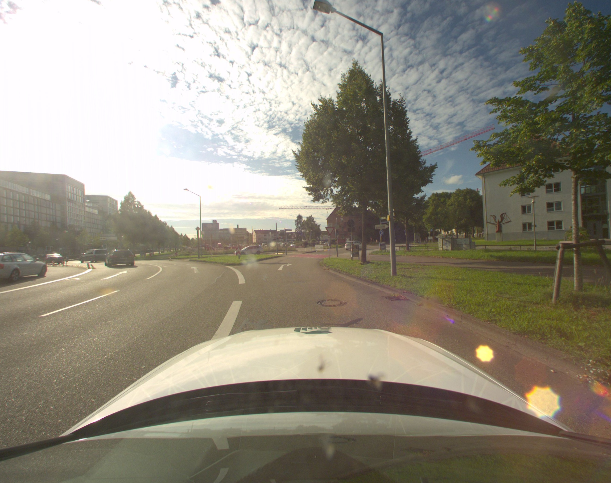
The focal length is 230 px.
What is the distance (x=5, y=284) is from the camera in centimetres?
1081

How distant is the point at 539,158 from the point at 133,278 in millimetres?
15607

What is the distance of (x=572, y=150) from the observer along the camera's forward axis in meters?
4.11

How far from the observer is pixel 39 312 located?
5.67m

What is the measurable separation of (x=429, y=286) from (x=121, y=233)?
6088 cm

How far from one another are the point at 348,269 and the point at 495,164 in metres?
7.57

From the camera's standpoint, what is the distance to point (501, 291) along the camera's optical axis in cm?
560

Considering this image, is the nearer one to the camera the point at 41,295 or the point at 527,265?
the point at 41,295

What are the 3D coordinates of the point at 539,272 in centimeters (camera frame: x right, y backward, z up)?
(831, -826, -116)

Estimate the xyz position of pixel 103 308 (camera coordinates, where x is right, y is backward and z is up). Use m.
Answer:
(-5.31, -5.87, -1.73)

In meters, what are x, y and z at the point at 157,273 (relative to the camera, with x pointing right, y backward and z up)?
(-8.90, -13.36, -1.95)

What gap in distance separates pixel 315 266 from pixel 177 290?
8907 millimetres

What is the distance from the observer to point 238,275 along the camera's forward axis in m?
11.5

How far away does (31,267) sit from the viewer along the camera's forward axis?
41.0 feet

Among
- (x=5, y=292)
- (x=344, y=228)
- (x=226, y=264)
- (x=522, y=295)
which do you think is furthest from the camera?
(x=344, y=228)

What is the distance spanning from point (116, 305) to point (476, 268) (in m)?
12.6

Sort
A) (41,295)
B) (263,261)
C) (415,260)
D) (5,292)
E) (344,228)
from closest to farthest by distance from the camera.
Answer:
(41,295), (5,292), (415,260), (263,261), (344,228)

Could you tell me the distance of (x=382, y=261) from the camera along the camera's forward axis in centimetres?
1447

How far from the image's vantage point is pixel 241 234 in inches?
884

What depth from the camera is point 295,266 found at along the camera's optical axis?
15807mm

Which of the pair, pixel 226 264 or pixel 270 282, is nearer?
pixel 270 282

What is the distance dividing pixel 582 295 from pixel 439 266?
21.8ft

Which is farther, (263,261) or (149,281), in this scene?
(263,261)
